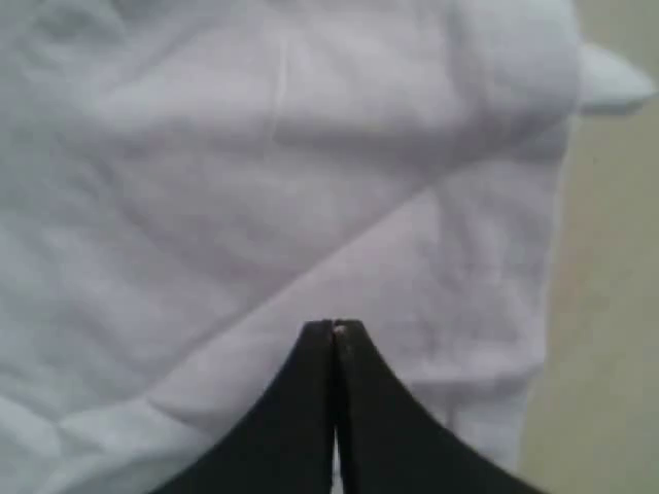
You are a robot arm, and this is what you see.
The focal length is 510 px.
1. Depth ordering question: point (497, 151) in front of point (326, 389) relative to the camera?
No.
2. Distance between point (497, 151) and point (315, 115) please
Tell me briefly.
Around 55 mm, point to point.
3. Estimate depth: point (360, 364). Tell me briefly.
Close to 93 mm.
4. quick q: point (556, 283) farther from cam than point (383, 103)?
Yes.
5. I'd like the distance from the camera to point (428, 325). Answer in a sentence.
It's about 152 mm away.
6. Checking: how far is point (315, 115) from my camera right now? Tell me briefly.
Roughly 132 mm from the viewpoint.
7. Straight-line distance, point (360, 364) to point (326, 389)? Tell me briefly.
~9 mm
